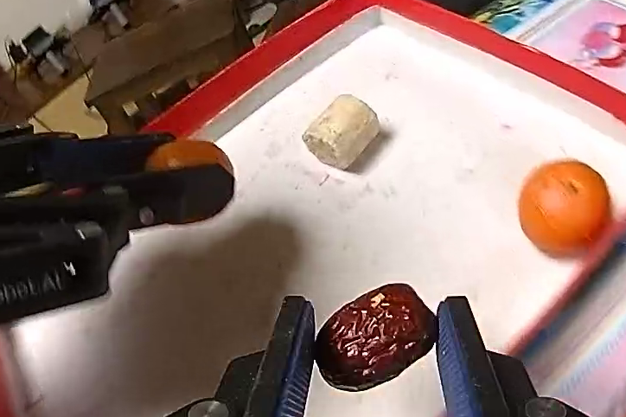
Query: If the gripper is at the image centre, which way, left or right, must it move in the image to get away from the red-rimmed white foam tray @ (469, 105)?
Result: Left
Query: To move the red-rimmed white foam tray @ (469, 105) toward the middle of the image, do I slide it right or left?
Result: Left
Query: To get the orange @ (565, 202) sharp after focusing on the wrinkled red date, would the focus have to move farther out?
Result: Yes
